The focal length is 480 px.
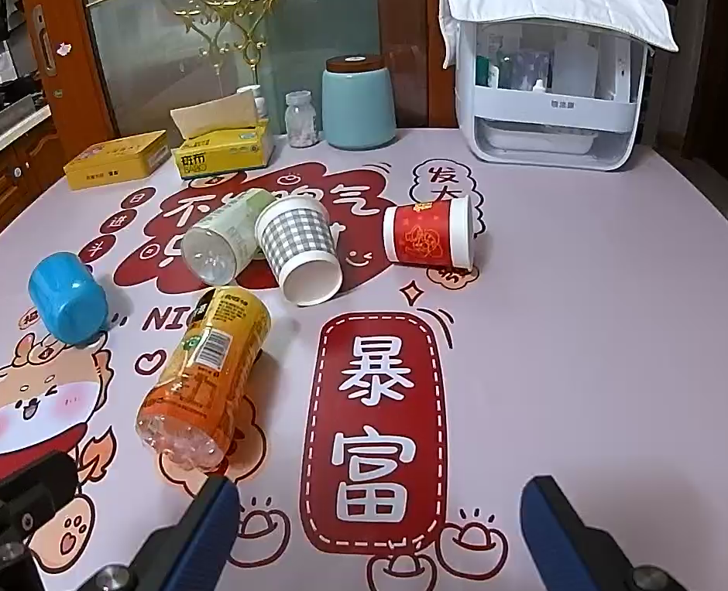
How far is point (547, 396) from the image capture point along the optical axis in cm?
32.2

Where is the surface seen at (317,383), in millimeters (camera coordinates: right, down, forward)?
(-35, 65, 346)

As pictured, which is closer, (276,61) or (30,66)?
(276,61)

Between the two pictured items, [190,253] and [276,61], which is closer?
[190,253]

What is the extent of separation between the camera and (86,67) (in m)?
0.705

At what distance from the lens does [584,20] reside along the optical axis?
1.467 ft

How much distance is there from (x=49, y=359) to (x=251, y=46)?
0.596 metres

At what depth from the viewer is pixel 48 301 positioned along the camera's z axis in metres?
0.379

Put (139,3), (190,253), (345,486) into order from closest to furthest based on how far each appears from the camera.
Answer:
(345,486)
(190,253)
(139,3)

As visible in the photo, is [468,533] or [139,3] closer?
[468,533]

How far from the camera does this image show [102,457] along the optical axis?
0.301m

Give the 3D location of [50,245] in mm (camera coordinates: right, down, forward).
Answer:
(-450, -86, 574)

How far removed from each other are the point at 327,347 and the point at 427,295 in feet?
0.341

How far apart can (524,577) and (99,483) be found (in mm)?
292

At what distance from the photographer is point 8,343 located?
416 millimetres

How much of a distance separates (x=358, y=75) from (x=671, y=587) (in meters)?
0.672

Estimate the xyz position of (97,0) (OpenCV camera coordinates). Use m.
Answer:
(-0.479, -0.554, 0.635)

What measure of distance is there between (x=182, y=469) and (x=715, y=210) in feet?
2.374

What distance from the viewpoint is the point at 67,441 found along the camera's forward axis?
0.313m

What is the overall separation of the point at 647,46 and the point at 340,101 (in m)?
0.430

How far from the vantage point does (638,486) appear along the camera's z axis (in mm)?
256

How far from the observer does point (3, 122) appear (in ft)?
4.322

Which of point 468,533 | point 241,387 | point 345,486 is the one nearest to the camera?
point 468,533
